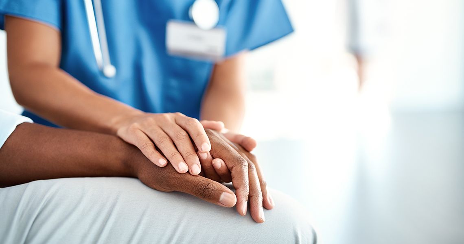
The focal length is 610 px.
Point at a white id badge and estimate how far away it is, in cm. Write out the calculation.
Location: (195, 40)
Edges: (166, 35), (225, 47)
Apparent span = √((225 - 166)² + (47 - 35)²) = 60 px
Actual span ≈ 8.3 cm
Depth = focal length × actual span / apparent span = 610 × 8.3 / 60 = 84.4 cm
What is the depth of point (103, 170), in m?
0.609
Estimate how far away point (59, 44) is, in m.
0.755
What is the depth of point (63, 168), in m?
0.598
